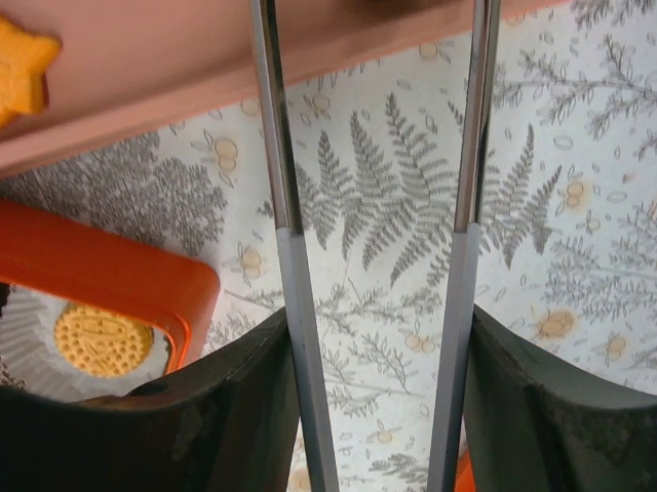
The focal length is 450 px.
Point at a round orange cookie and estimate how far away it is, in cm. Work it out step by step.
Pixel: (102, 340)
Edge pixels: (54, 328), (145, 358)
Span in pixels = sqrt((145 - 54)^2 + (358 - 328)^2) = 96 px
True span: about 4.8 cm
Depth = focal length * true span / span in pixels = 450 * 4.8 / 96 = 22.5 cm
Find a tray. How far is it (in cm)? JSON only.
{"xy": [153, 64], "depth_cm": 18.5}
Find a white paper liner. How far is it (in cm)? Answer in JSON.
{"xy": [35, 363], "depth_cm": 23.8}
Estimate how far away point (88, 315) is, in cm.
23.0
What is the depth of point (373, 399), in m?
0.282
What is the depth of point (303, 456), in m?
0.298
